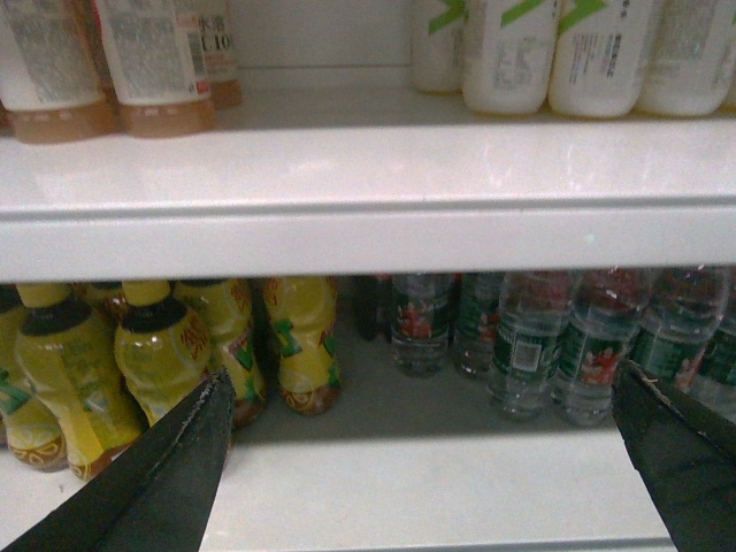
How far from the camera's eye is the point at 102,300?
36.9 cm

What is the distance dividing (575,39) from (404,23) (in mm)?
207

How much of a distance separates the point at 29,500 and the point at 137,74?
1.219 ft

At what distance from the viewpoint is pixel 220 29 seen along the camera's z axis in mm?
384

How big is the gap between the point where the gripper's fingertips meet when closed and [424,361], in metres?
0.421

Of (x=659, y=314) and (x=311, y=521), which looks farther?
(x=659, y=314)

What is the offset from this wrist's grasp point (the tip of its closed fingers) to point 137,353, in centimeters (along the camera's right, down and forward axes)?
(-18.1, 2.5, 22.8)

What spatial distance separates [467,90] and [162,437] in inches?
14.51

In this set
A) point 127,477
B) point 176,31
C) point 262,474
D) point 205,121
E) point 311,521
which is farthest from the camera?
point 262,474

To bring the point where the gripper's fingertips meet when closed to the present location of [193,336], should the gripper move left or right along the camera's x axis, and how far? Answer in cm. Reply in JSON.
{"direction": "left", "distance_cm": 14.9}

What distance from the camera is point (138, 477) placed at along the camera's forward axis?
0.226 feet

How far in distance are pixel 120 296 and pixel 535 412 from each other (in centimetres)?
39.4

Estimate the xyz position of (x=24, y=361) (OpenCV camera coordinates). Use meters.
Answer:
(-0.260, 0.054, 0.337)

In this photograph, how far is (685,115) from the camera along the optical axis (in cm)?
34.6

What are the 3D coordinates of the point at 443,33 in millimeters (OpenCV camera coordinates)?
(58, -235, 428)

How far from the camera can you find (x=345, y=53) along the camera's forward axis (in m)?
0.489

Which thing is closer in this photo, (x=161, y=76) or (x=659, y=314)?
(x=161, y=76)

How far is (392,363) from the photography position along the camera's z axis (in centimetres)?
55.5

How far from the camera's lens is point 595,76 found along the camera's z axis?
331mm

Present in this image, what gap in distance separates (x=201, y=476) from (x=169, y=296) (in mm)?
287

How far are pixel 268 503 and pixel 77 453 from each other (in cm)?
16.2

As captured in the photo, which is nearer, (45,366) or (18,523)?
(45,366)

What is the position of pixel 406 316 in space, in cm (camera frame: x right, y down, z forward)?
(2.7, 3.1, 48.1)

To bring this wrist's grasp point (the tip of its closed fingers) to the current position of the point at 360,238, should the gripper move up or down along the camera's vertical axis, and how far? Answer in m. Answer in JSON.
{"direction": "up", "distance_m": 0.045}

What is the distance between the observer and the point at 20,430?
1.305ft

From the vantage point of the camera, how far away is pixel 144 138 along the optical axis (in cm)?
31.6

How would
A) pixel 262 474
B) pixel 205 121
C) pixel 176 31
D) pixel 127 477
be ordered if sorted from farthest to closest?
1. pixel 262 474
2. pixel 205 121
3. pixel 176 31
4. pixel 127 477
